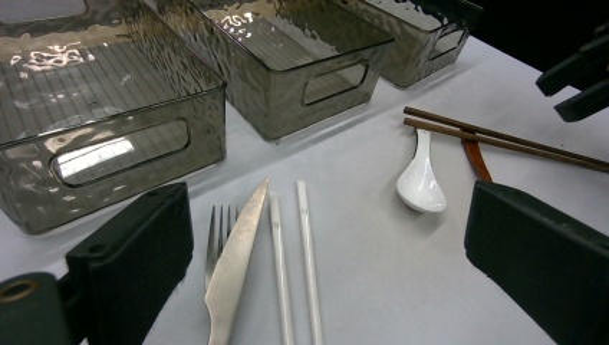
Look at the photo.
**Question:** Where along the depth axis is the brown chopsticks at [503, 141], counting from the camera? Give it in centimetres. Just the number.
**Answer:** 34.0

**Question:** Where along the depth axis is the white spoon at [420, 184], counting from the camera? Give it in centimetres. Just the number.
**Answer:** 27.5

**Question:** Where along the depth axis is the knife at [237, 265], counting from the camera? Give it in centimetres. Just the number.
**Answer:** 19.6

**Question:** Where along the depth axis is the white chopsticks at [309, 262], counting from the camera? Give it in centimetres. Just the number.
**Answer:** 22.3

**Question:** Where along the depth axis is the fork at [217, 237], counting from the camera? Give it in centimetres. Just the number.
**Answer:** 22.7

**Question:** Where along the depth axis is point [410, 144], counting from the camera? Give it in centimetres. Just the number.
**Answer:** 33.0

